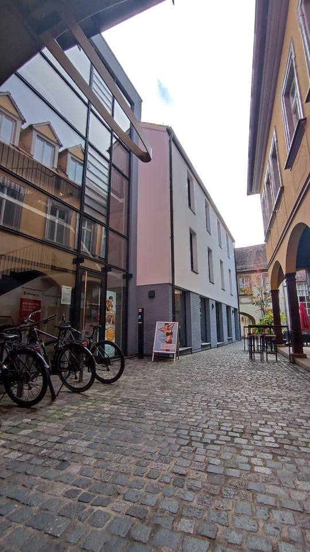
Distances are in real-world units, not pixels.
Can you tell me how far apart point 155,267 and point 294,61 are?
6132 mm

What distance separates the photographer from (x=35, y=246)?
556cm

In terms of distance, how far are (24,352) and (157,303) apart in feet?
18.9

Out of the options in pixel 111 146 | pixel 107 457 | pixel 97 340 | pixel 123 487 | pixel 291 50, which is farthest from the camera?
pixel 111 146

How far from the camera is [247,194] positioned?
12594 millimetres

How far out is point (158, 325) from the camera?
8133 mm

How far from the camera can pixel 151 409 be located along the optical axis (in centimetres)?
332

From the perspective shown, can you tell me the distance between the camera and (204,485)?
1793 millimetres

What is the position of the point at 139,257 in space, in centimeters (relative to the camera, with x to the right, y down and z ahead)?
(-56, -67, 938)

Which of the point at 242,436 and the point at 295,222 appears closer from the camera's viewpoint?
the point at 242,436

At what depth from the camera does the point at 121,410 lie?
325cm

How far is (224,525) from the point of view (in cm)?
143

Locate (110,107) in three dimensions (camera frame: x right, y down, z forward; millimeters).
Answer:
(-1460, -5530, 8617)

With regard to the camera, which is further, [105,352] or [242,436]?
[105,352]

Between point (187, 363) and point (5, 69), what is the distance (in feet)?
23.5

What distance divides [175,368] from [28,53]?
6277 mm

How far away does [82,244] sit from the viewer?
22.5 feet

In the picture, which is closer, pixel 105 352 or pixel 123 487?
pixel 123 487

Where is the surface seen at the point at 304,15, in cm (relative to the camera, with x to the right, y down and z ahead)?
(235, -408, 412)

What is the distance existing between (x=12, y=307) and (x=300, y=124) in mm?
6127

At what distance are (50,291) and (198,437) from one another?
14.6 ft

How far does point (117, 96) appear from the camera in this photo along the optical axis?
2621 mm

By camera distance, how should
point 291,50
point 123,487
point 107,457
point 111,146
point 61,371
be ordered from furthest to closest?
1. point 111,146
2. point 291,50
3. point 61,371
4. point 107,457
5. point 123,487
